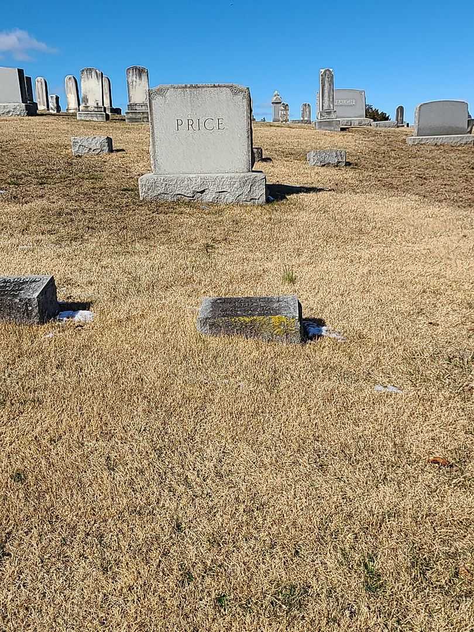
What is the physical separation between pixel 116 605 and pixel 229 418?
1.20 m

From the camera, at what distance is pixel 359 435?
2.59 meters

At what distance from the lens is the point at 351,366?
337cm

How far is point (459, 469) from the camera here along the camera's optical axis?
235 cm

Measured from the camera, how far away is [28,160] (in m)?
10.8

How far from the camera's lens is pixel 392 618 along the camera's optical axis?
1.65m

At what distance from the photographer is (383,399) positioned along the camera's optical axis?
2.95m

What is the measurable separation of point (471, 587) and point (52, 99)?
3714 centimetres

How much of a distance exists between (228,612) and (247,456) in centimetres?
83

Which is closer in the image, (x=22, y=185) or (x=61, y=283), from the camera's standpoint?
(x=61, y=283)

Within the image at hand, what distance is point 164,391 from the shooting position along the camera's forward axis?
3.04m

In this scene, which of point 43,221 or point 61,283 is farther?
point 43,221

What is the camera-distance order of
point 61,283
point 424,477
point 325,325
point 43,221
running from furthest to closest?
point 43,221
point 61,283
point 325,325
point 424,477

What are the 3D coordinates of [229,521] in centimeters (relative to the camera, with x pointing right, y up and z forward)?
(-3, -86, 203)

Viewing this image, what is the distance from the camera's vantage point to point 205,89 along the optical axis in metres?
8.27

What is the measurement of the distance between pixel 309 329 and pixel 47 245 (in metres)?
4.15

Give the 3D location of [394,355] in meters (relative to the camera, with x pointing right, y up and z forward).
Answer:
(1.15, -0.29, 3.55)

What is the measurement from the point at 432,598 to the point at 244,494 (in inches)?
32.9

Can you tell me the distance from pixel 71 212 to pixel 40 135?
24.9 feet

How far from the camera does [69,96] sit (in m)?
25.9

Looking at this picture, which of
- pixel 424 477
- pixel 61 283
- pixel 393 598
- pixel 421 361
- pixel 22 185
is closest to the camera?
pixel 393 598

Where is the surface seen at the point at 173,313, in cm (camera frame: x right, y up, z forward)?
(-57, 2, 435)

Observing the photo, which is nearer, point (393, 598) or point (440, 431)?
point (393, 598)
